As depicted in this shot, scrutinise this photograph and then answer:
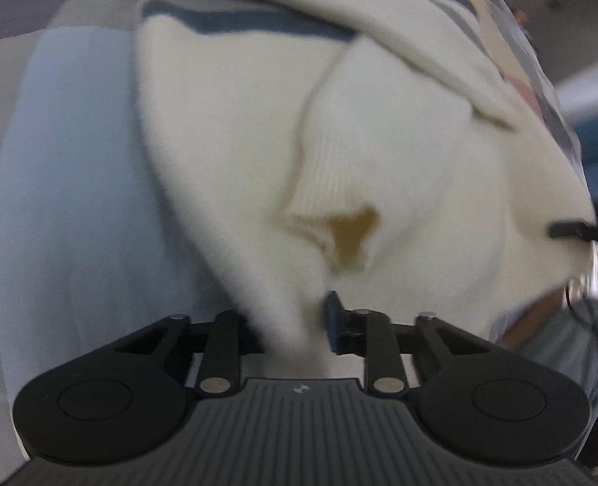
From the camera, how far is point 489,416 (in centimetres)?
4.5

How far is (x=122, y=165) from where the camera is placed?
0.462 ft

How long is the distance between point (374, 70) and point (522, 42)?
1.076 m

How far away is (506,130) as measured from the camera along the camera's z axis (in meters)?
0.270

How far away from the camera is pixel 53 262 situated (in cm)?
11.7

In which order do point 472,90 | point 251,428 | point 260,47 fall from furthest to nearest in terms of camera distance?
point 472,90, point 260,47, point 251,428

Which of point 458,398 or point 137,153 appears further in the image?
point 137,153

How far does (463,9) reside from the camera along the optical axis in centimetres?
26.3

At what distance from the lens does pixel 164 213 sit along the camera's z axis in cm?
14.7

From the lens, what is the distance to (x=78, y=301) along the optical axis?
0.121 metres

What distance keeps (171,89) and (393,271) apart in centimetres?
17.1

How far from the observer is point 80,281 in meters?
0.123

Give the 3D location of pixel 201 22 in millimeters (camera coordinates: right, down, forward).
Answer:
(-73, -161, 165)

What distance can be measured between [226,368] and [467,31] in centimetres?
43.8

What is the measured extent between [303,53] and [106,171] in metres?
0.160

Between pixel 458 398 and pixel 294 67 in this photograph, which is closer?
pixel 458 398

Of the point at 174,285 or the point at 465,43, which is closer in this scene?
the point at 174,285

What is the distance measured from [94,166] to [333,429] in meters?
0.168

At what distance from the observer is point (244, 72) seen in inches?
6.66

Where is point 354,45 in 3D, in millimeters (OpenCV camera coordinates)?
(46, -162, 202)

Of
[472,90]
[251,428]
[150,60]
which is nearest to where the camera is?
[251,428]

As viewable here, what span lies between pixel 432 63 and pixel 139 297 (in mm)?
301

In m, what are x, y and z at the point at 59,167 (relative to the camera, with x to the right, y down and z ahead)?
(-0.138, -0.041, 0.124)
